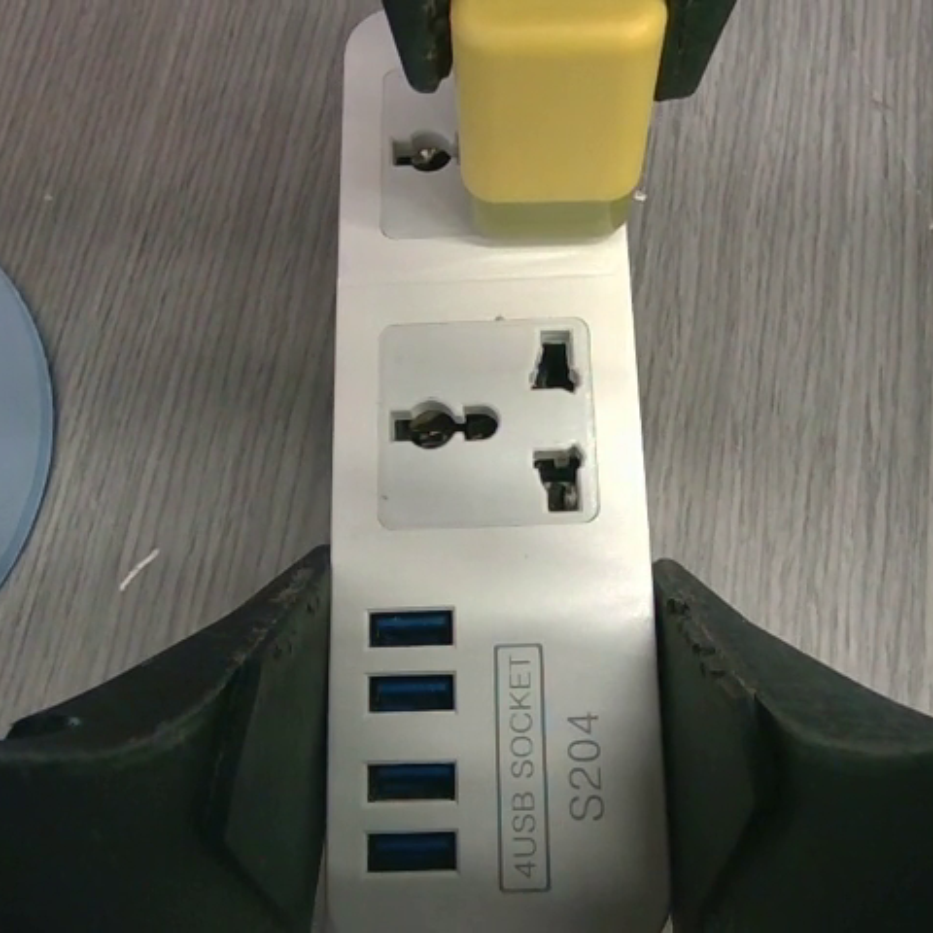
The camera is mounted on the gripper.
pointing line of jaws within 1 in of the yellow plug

no

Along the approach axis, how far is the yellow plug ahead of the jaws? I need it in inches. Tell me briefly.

0.7 in forward.

